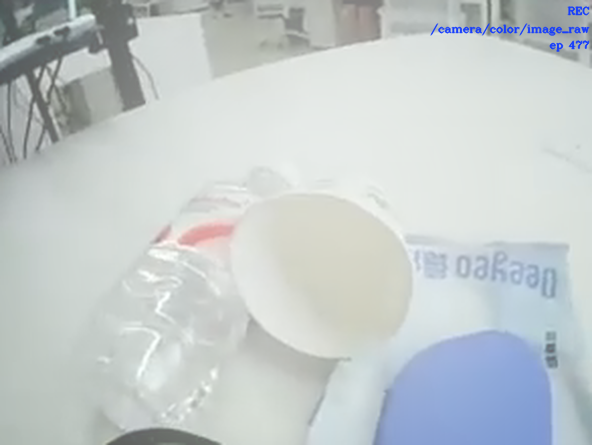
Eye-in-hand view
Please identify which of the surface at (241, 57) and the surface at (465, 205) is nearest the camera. surface at (465, 205)
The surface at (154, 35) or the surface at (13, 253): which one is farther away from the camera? surface at (154, 35)
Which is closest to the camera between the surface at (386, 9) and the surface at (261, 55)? surface at (386, 9)
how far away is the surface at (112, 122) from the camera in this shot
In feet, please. 1.7
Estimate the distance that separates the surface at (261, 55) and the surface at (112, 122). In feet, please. 12.6
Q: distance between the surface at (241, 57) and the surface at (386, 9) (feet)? 6.1
